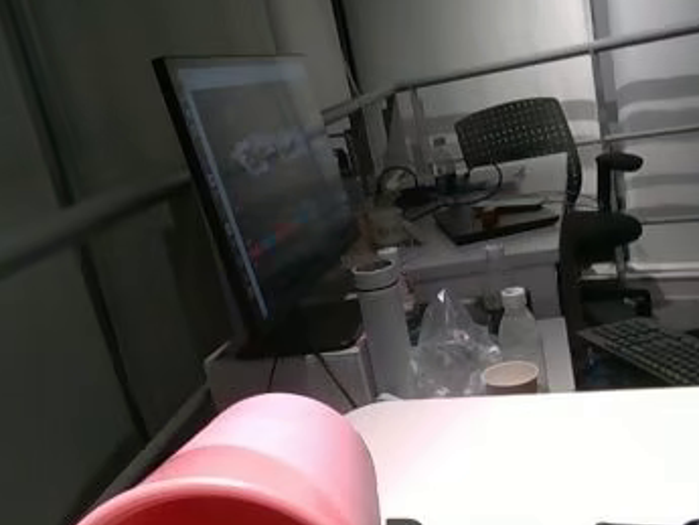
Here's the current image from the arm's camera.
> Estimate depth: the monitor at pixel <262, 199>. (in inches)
Approx. 44.0 inches
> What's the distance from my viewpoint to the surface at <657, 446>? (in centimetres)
Approx. 61.0 centimetres
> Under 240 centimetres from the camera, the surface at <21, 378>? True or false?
True
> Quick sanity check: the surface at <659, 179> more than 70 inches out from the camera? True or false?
True
